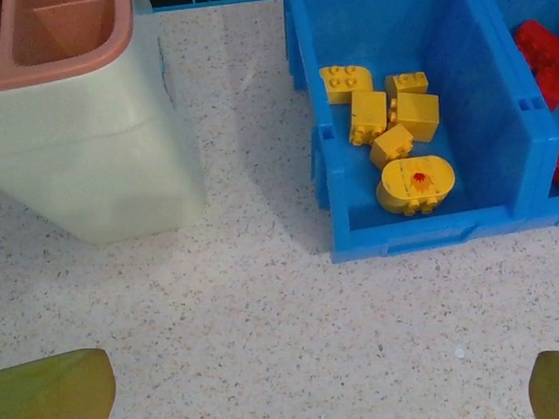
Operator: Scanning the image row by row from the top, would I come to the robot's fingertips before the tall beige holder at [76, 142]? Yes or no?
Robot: No
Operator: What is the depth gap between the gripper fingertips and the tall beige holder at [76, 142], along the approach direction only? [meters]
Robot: Roughly 0.159m
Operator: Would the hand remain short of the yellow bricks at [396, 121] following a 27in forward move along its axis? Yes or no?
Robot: No
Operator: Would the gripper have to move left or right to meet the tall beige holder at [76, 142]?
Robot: Left
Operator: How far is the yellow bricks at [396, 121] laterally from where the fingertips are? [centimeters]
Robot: Right 6.9cm
